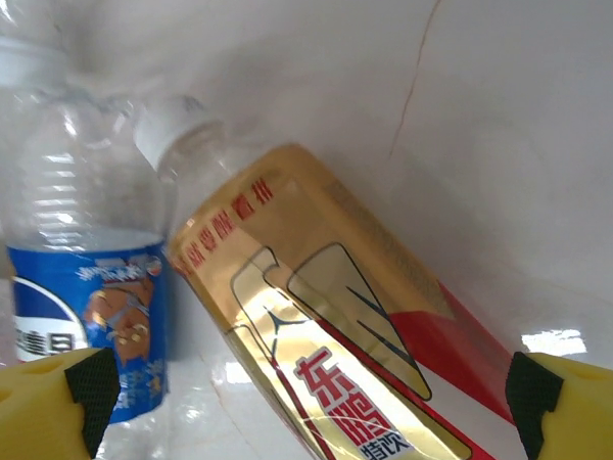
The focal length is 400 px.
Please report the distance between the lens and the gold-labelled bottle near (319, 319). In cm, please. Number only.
11.5

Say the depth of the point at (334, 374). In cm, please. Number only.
11.5

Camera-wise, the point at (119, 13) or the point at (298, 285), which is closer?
point at (298, 285)

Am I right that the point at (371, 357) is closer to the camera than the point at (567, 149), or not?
Yes

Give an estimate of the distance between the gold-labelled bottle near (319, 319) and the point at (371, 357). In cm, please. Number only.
1.8

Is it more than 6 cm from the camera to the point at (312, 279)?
Yes

